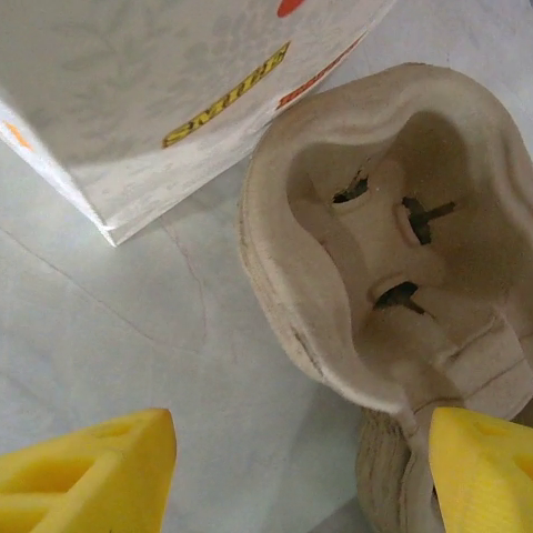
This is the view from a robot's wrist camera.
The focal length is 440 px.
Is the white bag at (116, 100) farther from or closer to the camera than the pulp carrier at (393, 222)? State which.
Closer.
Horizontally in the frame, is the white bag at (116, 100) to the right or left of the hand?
Left.
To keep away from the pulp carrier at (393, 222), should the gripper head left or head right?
Left.
